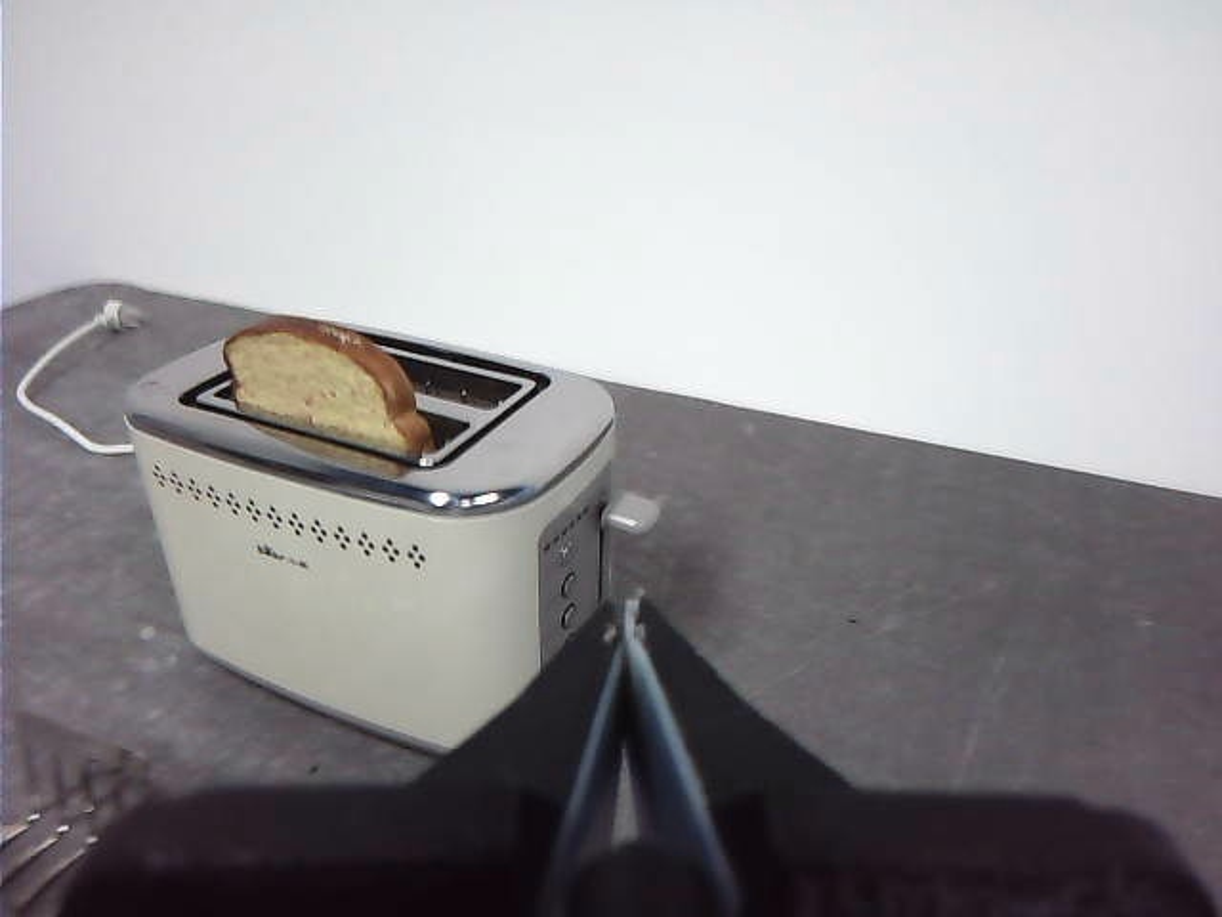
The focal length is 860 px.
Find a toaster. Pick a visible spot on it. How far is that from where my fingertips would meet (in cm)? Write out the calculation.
Where the fingertips would meet: pixel (633, 662), depth ≈ 12.3 cm
Toaster: pixel (392, 591), depth ≈ 40.9 cm
Ahead = object depth - fingertip depth = 40.9 - 12.3 = 28.6 cm
Right of the fingertips ≈ -11.2 cm
Down from the fingertips ≈ 3.5 cm
Total distance = √(ahead² + right² + down²) = √(28.6² + (-11.2)² + 3.5²) = 30.9 cm
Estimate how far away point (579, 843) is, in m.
0.087
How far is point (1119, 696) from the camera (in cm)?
53.2
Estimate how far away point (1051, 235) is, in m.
0.699
